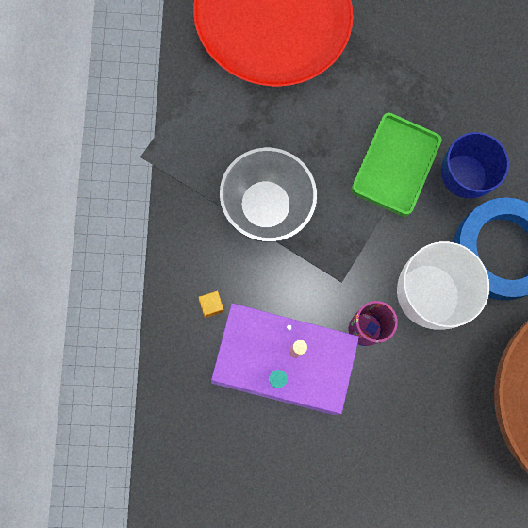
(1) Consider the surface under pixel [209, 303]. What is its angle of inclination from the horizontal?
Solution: roughly 0°
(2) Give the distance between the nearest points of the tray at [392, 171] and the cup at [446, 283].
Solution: roughly 2.1 inches
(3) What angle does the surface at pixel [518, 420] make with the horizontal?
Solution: roughly 32°
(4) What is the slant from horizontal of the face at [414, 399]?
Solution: roughly 0°
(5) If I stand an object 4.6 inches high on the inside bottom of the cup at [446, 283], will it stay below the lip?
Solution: nope
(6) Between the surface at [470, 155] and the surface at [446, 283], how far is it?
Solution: roughly 6.1 inches
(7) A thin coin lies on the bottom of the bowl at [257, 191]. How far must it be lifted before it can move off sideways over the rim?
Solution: roughly 1.6 inches
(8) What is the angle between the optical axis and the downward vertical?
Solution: roughly 12°
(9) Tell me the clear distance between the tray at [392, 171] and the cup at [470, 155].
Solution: roughly 0.4 inches
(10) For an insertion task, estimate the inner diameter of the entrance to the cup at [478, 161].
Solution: roughly 2.6 inches
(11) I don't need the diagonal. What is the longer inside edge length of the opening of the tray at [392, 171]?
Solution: roughly 3.9 inches
